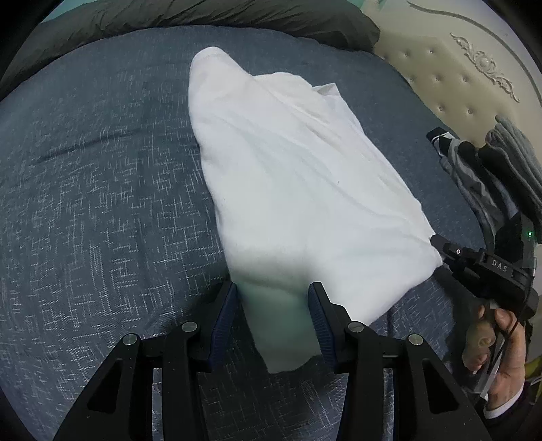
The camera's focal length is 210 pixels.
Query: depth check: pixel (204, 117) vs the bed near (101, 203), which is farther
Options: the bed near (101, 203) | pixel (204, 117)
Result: pixel (204, 117)
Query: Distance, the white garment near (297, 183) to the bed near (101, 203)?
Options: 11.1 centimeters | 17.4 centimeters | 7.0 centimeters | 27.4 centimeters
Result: 17.4 centimeters
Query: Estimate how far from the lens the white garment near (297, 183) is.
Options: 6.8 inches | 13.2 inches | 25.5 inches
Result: 6.8 inches
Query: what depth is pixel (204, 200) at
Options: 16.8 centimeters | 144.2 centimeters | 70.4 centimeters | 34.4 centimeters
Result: 16.8 centimeters
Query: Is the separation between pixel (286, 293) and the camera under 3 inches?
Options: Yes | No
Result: No
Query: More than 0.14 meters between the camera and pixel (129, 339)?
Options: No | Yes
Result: No
